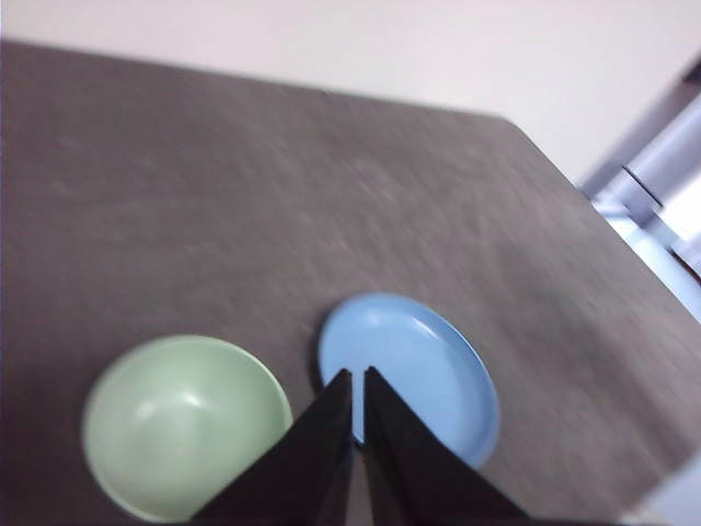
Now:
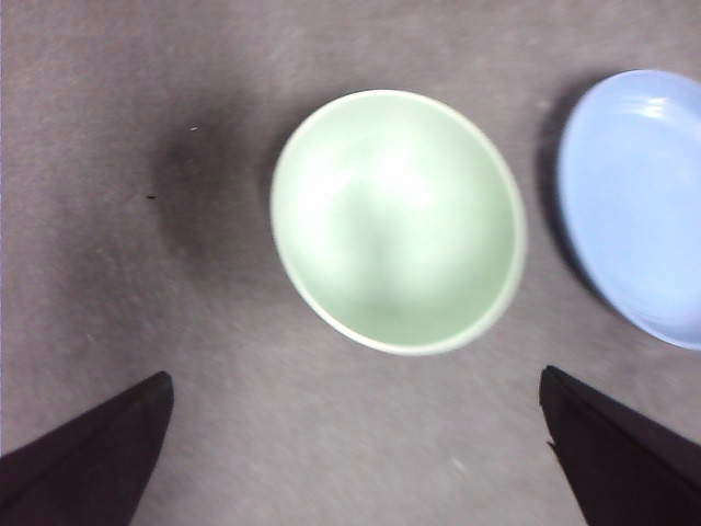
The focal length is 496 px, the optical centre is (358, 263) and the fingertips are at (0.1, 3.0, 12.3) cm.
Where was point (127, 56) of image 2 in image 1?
out of view
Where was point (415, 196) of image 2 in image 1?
[214, 411]
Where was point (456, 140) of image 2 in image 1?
[241, 366]
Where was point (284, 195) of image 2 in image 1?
[96, 433]
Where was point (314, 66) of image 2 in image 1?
[123, 332]
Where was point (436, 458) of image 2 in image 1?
out of view
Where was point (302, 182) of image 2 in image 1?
[113, 419]
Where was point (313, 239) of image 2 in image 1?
[126, 462]
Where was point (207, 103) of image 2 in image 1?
[31, 375]
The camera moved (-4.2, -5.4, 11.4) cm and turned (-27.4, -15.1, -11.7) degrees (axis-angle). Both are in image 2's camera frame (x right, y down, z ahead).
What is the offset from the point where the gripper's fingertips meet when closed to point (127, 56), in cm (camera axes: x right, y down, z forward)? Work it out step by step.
In image 1: out of view, so can't triangulate
Depth by eye ~ 28.3 cm
Right of the camera = (x - centre x) * depth / focal length = (127 - 358) * 28.3 / 496 = -13.2 cm
Down from the camera = (y - centre y) * depth / focal length = (56 - 263) * 28.3 / 496 = -11.8 cm
From the fingertips = (right, down, depth) - fingertips = (-13.2, -11.8, 28.3) - (0.1, 3.0, 12.3) = (-13.3, -14.8, 16.0) cm
Would the fingertips close on that exact spot? no
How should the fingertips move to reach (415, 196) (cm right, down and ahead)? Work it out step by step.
In image 1: (214, 411)
Lens distortion: small
With the camera's turn undone = (214, 411) rotated by (27.4, 15.1, 11.7) degrees = (350, 150)
Shift in x = 350 - 415 = -65 px
Pixels from centre = 350 - 358 = -8 px
Depth = (focal length * move right - pixels from centre * move ahead) / shift = (496 * (-4.2) - (-8) * 11.4) / (-65) = (-2083.2 - (-91.2)) / (-65) = -1992 / (-65) = 30.6 cm
Right of the camera = (x - centre x) * depth / focal length = (415 - 358) * 30.6 / 496 = 3.5 cm
Down from the camera = (y - centre y) * depth / focal length = (196 - 263) * 30.6 / 496 = -4.1 cm
From the fingertips = (right, down, depth) - fingertips = (3.5, -4.1, 30.6) - (0.1, 3.0, 12.3) = (3.4, -7.1, 18.3) cm
Would the fingertips close on that exact spot? no
